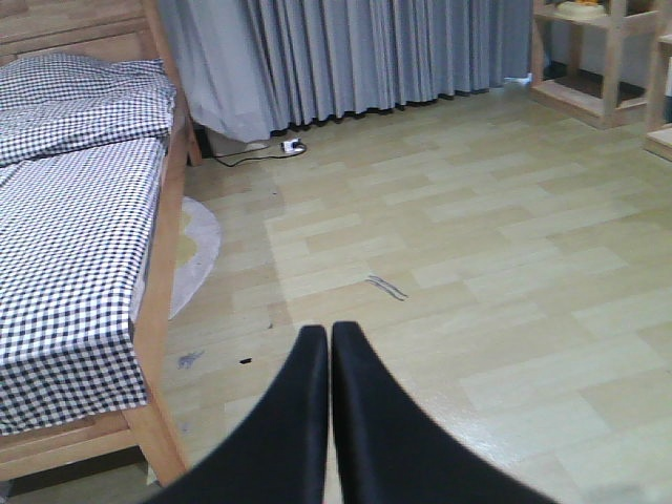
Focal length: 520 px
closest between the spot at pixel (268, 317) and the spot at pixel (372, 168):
The spot at pixel (268, 317)
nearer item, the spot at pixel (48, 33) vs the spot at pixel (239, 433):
The spot at pixel (239, 433)
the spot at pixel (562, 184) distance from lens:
214 cm
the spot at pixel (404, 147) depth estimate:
274 cm
